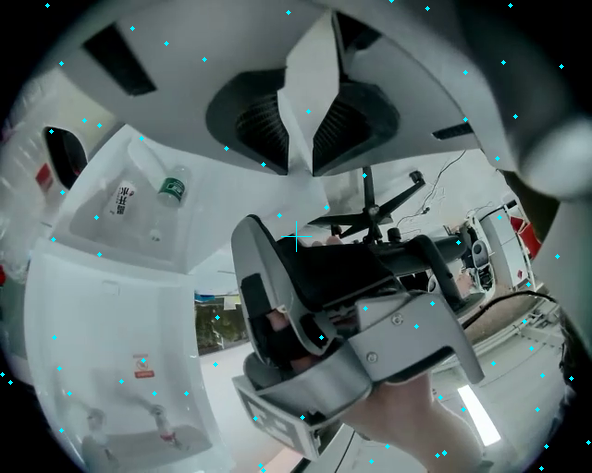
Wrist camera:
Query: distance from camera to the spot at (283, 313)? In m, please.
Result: 0.088 m
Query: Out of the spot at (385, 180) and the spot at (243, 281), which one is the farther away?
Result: The spot at (385, 180)
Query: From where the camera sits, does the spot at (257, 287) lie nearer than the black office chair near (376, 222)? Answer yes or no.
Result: Yes
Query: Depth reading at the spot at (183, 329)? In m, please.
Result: 0.172 m
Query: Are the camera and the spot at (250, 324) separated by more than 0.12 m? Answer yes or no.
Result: No
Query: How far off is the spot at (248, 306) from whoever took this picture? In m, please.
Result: 0.090 m
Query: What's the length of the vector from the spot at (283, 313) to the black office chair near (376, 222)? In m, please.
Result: 0.686 m
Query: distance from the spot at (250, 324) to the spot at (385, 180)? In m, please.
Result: 0.828 m
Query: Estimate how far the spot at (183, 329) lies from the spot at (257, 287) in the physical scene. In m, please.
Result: 0.218 m
